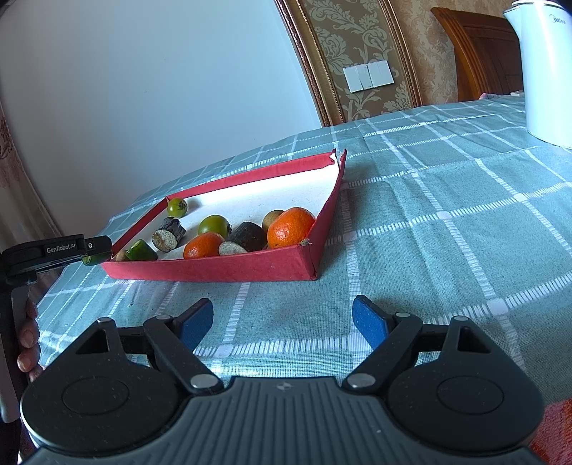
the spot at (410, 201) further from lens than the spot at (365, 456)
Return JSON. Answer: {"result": true}
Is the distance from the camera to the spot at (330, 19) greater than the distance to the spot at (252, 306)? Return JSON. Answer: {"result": true}
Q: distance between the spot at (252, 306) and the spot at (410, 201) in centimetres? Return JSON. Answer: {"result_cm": 17.7}
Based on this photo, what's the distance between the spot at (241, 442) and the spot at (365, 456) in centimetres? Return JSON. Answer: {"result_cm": 2.3}
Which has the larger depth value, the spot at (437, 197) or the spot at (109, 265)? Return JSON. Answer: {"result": "spot at (109, 265)"}
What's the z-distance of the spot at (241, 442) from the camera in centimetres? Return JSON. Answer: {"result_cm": 3.8}
